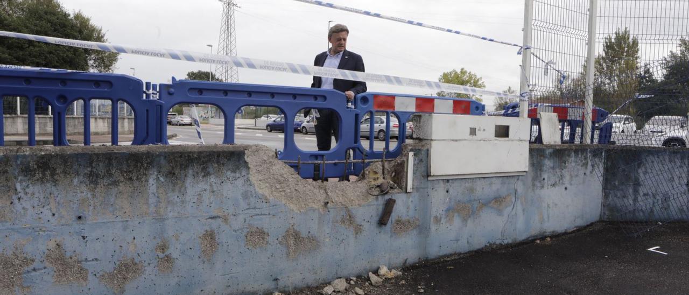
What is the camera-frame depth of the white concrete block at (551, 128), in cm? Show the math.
Opposite edges: (549, 112), (551, 144)
Real size parallel to the image plane ≈ 38.5 cm
Size in the image = √((551 − 549)² + (144 − 112)²) = 32 px
Focal length ≈ 460 px
Depth = focal length × real size / size in the image = 460 × 38.5 / 32 = 553.4 cm
